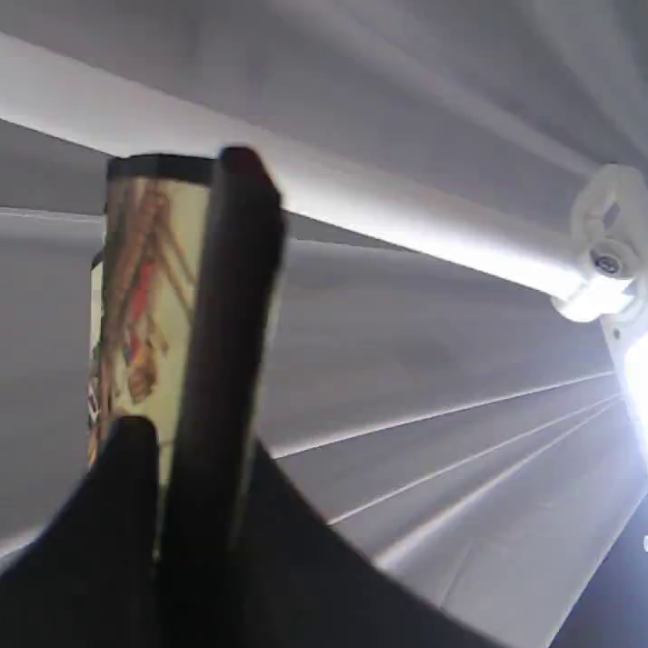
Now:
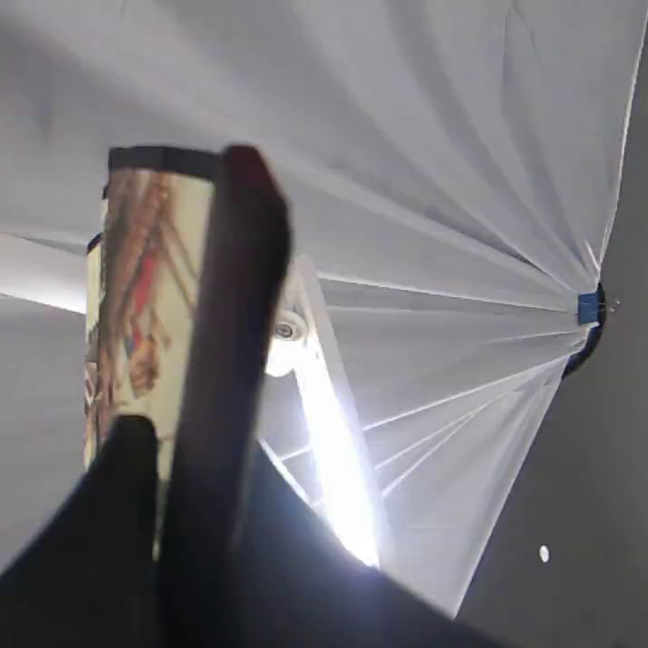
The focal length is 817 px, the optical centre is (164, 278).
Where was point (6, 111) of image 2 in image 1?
[156, 28]
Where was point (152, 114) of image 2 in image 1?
[312, 38]
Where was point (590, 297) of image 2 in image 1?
out of view
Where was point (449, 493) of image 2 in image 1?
[593, 476]
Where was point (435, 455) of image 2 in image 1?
[584, 435]
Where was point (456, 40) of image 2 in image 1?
out of view
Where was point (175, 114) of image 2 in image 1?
[338, 39]
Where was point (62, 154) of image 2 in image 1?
[210, 77]
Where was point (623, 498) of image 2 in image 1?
out of view
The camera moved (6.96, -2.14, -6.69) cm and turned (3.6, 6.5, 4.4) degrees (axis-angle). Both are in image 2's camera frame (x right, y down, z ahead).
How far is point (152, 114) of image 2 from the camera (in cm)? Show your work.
Same point in image 1: (312, 38)
Lens distortion: small
Without the rotation = (312, 38) rotated by (-3.6, -6.5, -4.4) degrees = (200, 89)
Parallax in x = 200 − 152 = 48 px
Pixels from centre = 200 − 164 = 36 px
Depth = (focal length × move right − pixels from centre × move ahead) / parallax = (817 × 6.96 − 36 × (-6.69)) / 48 = (5686.32 − (-240.84)) / 48 = 5927.16 / 48 = 123.5 cm
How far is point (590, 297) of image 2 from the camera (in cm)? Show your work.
Same point in image 1: out of view, so can't triangulate
Estimated depth ≈ 144.5 cm
